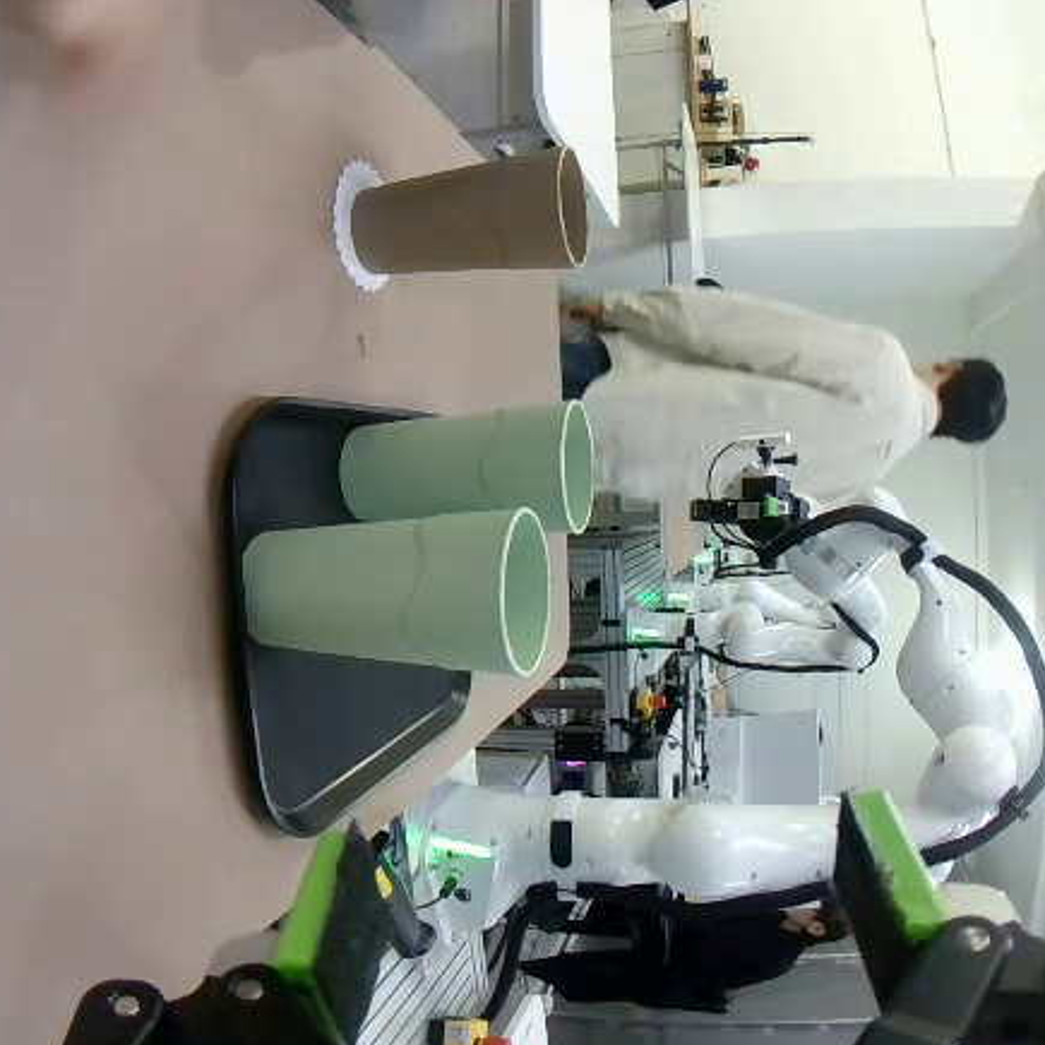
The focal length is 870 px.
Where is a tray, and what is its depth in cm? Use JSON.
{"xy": [327, 719], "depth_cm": 53.3}
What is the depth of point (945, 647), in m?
1.066
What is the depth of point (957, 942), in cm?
9.0
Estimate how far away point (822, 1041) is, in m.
3.478
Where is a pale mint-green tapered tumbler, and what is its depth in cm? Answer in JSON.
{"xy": [428, 592], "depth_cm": 41.1}
